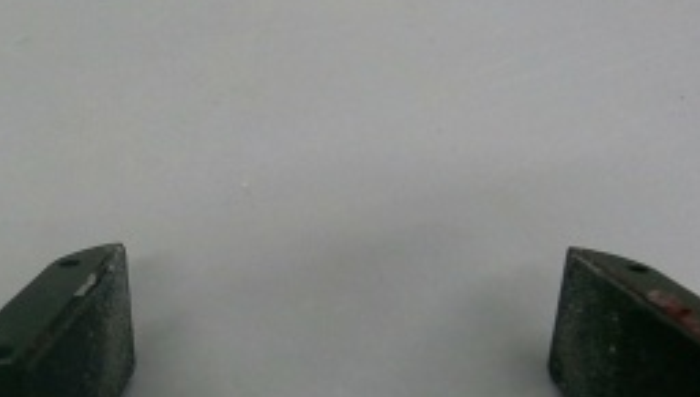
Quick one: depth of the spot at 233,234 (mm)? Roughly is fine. 119 millimeters
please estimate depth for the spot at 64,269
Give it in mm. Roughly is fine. 79 millimeters
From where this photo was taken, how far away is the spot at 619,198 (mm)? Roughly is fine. 133 millimeters
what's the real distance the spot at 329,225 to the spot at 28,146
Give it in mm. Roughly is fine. 69 millimeters
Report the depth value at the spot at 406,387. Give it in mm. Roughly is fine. 105 millimeters
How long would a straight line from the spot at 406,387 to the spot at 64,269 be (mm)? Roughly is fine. 61 millimeters
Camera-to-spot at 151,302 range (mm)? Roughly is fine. 109 millimeters
